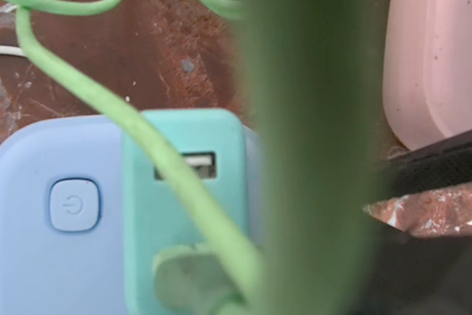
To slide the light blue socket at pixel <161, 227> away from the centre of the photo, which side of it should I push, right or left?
right
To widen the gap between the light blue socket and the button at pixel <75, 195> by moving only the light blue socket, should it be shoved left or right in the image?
right
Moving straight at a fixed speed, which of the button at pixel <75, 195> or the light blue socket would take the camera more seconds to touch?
the button
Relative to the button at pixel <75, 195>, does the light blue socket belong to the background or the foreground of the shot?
the foreground
